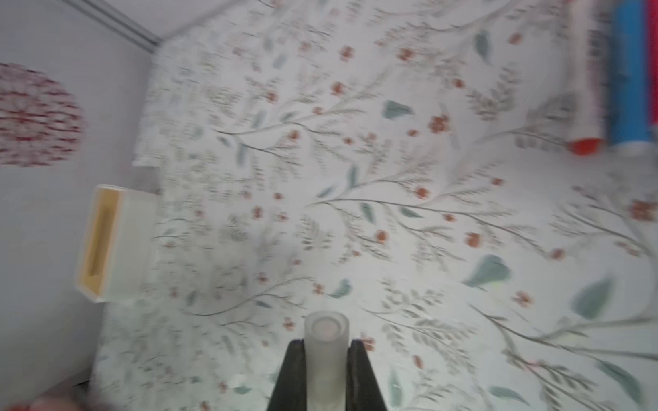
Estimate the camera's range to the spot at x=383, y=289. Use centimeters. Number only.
25

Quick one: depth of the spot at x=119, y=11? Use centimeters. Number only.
57

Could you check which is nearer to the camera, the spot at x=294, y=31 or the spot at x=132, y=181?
spot at x=294, y=31

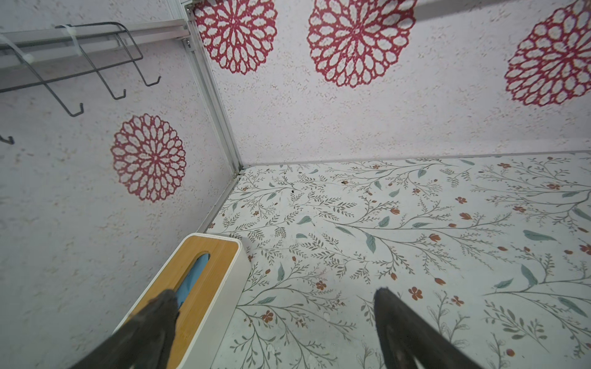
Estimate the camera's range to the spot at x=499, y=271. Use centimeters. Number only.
28

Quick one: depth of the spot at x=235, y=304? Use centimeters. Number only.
32

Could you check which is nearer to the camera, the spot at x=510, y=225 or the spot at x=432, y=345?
spot at x=432, y=345

